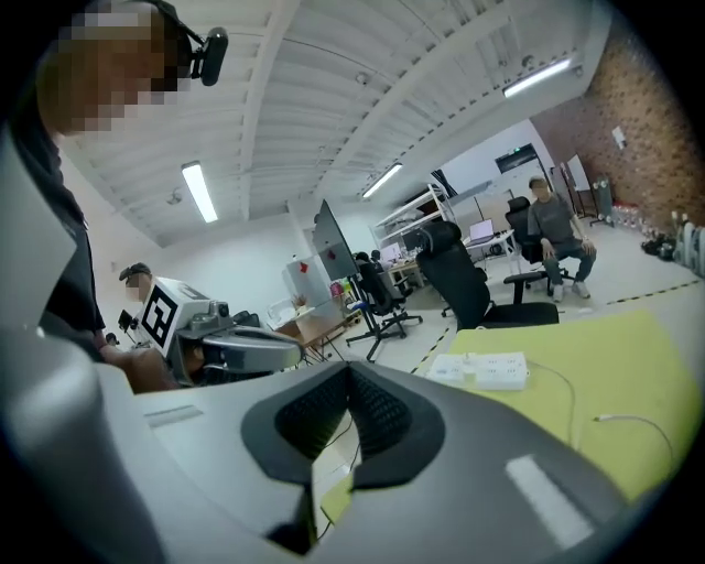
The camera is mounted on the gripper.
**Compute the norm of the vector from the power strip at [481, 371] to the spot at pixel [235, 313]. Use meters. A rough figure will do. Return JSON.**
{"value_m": 3.20}

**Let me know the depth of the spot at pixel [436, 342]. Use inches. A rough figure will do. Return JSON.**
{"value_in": 62}

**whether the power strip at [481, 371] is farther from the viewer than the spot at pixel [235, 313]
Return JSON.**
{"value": false}

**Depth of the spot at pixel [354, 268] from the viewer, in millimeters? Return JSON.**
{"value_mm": 1416}

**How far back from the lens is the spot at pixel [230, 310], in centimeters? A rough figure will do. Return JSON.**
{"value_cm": 245}

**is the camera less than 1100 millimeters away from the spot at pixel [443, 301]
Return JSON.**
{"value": false}

